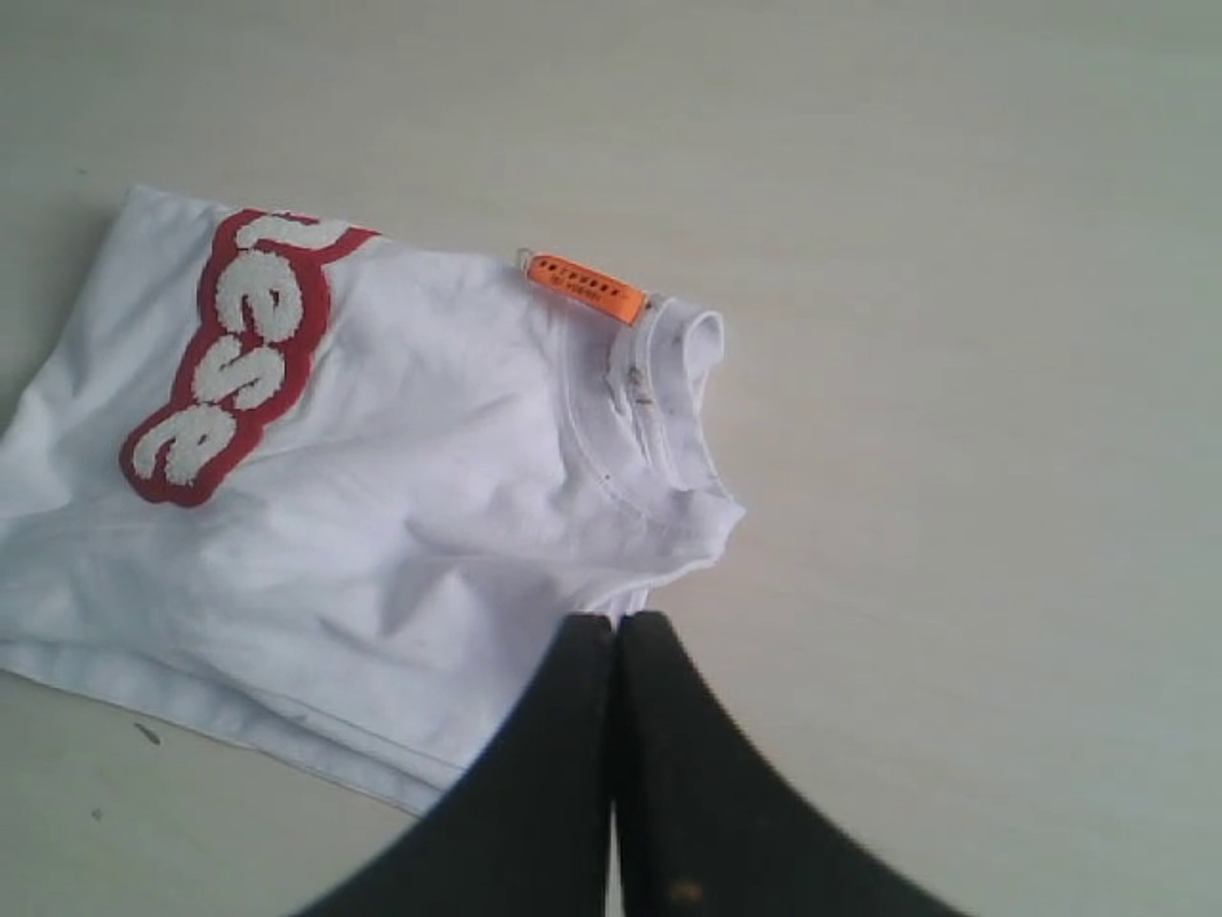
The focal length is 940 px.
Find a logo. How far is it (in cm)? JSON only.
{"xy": [264, 295], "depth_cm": 40.7}
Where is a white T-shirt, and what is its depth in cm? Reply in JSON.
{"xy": [325, 467], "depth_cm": 37.2}
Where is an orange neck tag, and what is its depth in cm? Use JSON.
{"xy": [554, 272], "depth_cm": 38.9}
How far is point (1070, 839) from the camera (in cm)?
31.2
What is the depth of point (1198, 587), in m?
0.343
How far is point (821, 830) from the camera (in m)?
0.072
